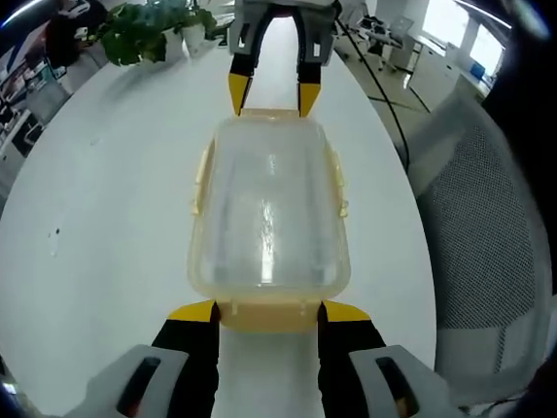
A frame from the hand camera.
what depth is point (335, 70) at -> I'd say 44.5 cm.
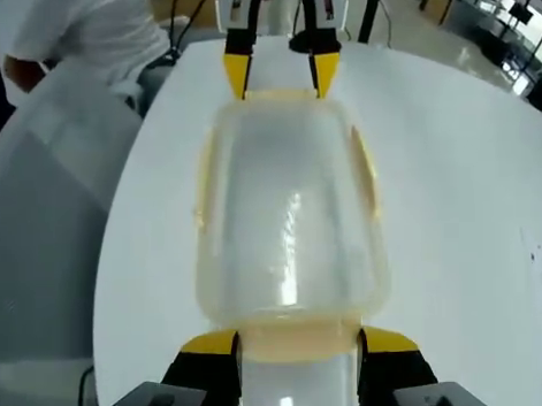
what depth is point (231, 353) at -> I'd say 8.2 cm.
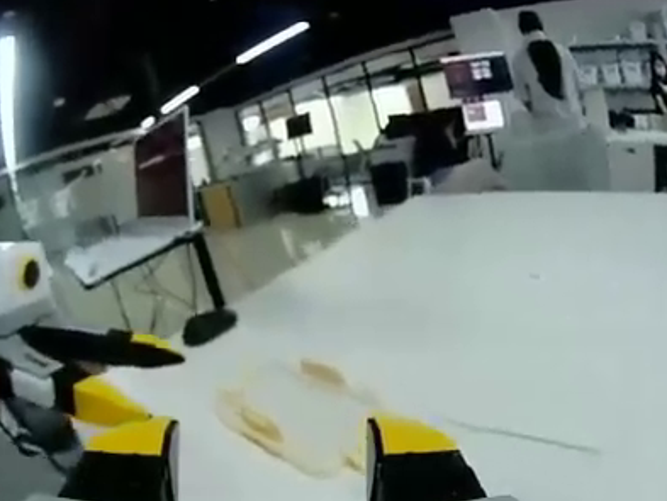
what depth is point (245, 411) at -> I'd say 31.9 cm.
